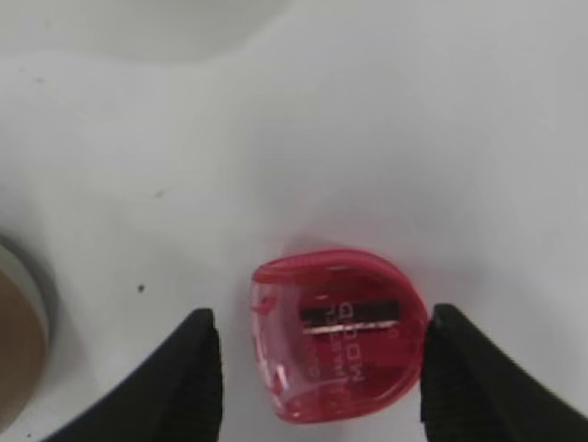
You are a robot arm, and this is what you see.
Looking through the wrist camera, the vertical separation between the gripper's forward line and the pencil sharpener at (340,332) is 0.5cm down.
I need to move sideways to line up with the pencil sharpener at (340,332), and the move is 0.5cm right.
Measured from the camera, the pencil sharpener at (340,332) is 12.7cm away.
